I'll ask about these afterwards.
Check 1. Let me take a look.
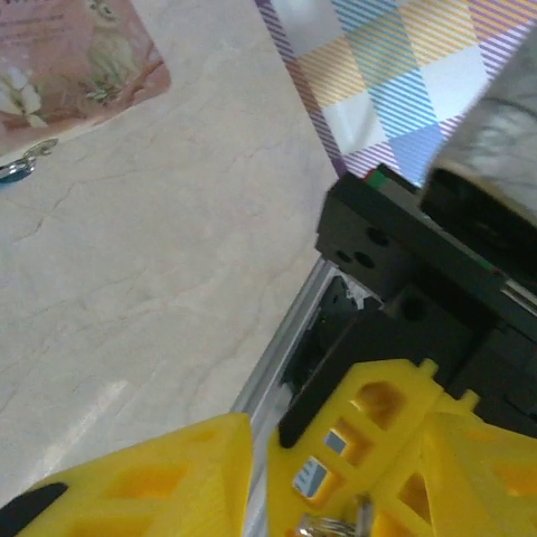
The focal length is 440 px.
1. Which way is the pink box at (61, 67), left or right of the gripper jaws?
Left
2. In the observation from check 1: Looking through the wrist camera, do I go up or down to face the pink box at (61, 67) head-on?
Up
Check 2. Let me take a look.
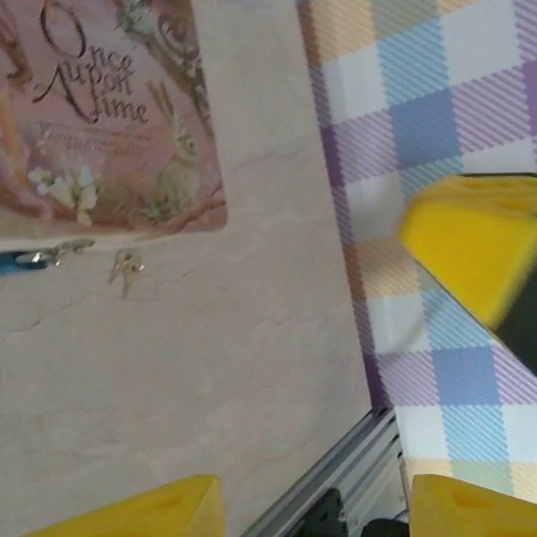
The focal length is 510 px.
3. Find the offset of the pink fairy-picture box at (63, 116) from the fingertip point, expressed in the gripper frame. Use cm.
Left: 12.9 cm, up: 4.9 cm, forward: 21.0 cm
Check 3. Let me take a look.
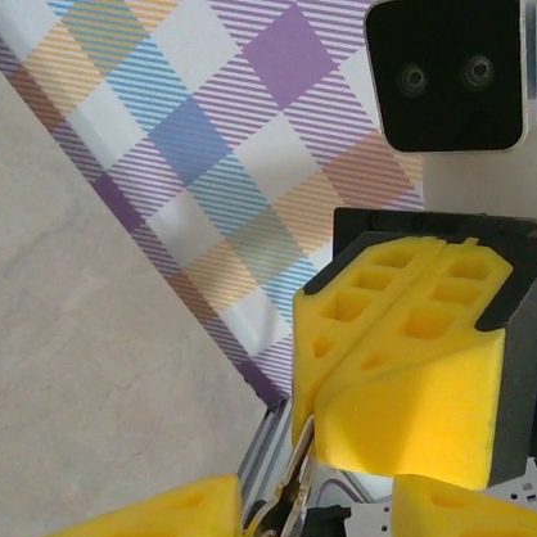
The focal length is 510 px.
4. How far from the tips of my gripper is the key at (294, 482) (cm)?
0.5 cm
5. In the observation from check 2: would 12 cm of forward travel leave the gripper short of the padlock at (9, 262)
Yes
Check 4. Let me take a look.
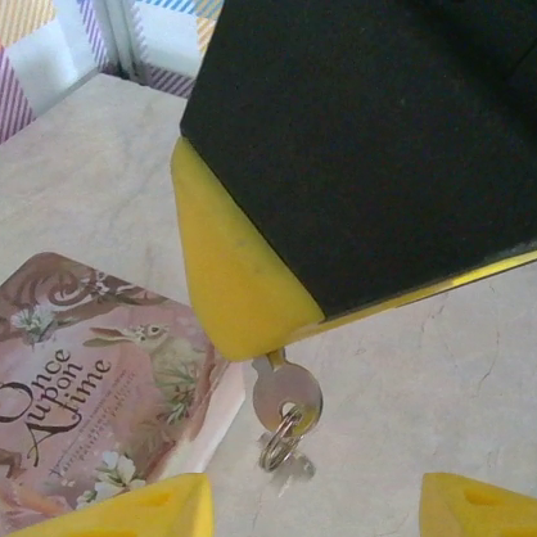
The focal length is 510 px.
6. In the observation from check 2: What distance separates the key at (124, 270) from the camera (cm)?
38.5 cm
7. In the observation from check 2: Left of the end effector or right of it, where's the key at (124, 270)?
Left
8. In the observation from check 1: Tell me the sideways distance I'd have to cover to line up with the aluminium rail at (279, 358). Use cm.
Left: 6.4 cm
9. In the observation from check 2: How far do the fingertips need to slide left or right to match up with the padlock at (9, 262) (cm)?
Left: 17.5 cm
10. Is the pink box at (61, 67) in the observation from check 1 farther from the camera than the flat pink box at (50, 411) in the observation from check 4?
No
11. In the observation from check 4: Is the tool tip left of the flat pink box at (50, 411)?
No
